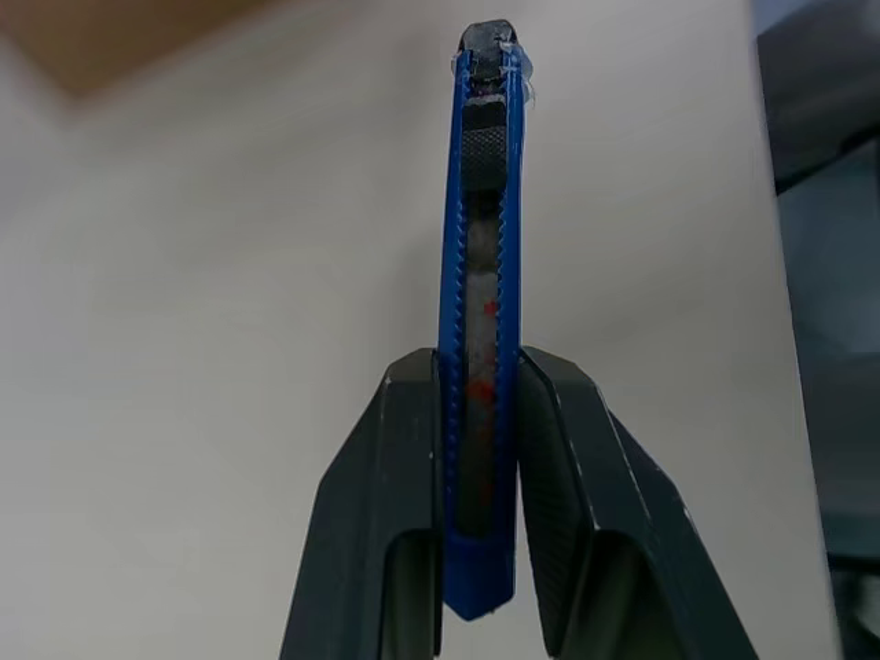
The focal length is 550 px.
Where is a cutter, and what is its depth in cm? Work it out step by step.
Location: (483, 274)
Endpoints: (439, 318), (518, 321)
Size in the image = sqrt((518 - 439)**2 + (321 - 318)**2) = 79 px
Physical size ~ 1.4 cm
Depth = focal length * physical size / size in the image = 550 * 1.4 / 79 = 9.7 cm
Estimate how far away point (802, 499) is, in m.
0.12
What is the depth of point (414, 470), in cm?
6.4
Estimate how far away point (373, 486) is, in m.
0.06
